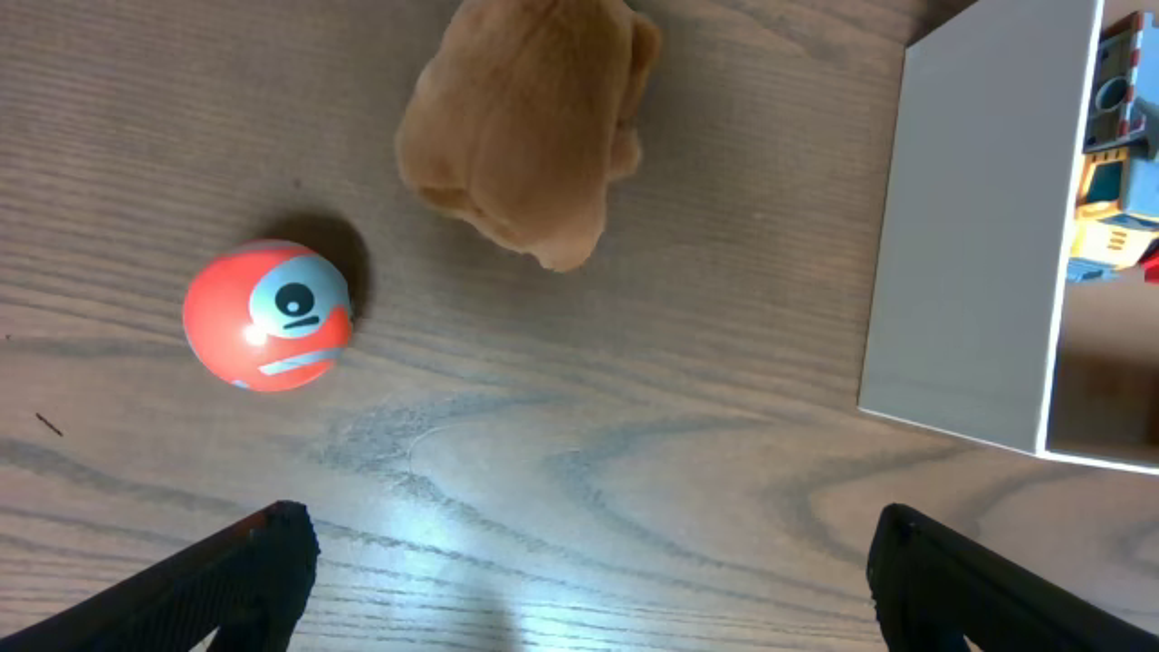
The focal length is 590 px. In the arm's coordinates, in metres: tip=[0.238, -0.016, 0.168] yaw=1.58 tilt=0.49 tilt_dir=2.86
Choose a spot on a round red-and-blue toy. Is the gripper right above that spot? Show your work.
Round red-and-blue toy: pixel (267, 314)
Spot straight below the gripper: (526, 401)
Gap right in the image ≈ -0.095 m
Gap up in the image ≈ 0.038 m
Image right, in the arm's axes = (cos(yaw), sin(yaw)) = (cos(1.58), sin(1.58)) = (-0.009, 1.000)
Image up, in the arm's axes = (-sin(yaw), cos(yaw)) = (-1.000, -0.009)
Move = gap right × image right + gap up × image up = -0.095 × (-0.009, 1.000) + 0.038 × (-1.000, -0.009) = (-0.037, -0.095) m
Goal = tip + move = (0.238, -0.016) + (-0.037, -0.095) = (0.201, -0.111) m
Distance to move = √((-0.037)² + (-0.095)²) = 0.102 m
Lined up (within 0.02 m)? 0.102 ≥ 0.02, so no
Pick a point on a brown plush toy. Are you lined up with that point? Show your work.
Brown plush toy: pixel (517, 138)
Spot straight below the gripper: (526, 401)
Gap right in the image ≈ -0.008 m
Gap up in the image ≈ 0.098 m
Image right, in the arm's axes = (cos(yaw), sin(yaw)) = (cos(1.58), sin(1.58)) = (-0.009, 1.000)
Image up, in the arm's axes = (-sin(yaw), cos(yaw)) = (-1.000, -0.009)
Move = gap right × image right + gap up × image up = -0.008 × (-0.009, 1.000) + 0.098 × (-1.000, -0.009) = (-0.098, -0.009) m
Goal = tip + move = (0.238, -0.016) + (-0.098, -0.009) = (0.140, -0.025) m
Distance to move = √((-0.098)² + (-0.009)²) = 0.098 m
Lined up (within 0.02 m)? 0.098 ≥ 0.02, so no
